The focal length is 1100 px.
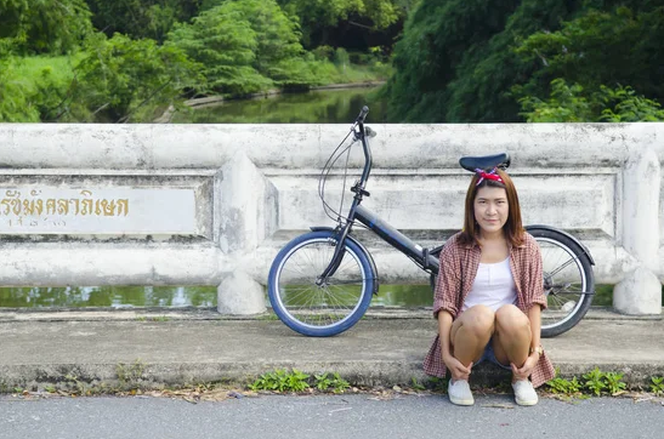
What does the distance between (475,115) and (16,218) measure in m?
18.4

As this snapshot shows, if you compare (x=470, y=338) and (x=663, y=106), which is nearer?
(x=470, y=338)

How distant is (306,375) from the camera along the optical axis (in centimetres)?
532

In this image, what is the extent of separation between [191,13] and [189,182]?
235ft

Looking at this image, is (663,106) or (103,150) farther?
(663,106)

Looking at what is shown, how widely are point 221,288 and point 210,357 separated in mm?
1171

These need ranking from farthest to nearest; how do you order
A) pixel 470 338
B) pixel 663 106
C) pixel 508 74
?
pixel 508 74 > pixel 663 106 > pixel 470 338

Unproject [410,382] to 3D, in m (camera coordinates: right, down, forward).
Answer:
(0.38, 0.79, 5.33)

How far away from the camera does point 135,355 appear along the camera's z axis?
5.50m

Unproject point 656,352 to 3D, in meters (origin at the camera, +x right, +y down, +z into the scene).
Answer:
(1.65, 0.68, 5.57)

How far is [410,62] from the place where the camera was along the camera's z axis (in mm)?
29942

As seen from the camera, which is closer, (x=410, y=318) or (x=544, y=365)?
(x=544, y=365)

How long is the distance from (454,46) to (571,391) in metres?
24.2

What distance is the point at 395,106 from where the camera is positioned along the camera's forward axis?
103 ft

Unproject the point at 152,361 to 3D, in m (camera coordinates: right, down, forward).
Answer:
(-0.88, 0.70, 5.36)

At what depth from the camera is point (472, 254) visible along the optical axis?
517 centimetres

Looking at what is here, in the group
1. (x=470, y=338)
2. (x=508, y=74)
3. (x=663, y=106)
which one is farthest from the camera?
(x=508, y=74)

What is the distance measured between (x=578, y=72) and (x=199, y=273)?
1166 cm

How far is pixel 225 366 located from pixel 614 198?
8.96 feet

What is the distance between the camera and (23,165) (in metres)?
6.53

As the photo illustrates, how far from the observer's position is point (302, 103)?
63.9 m

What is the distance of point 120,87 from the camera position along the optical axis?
1205 inches

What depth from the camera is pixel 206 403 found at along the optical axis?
16.7 ft
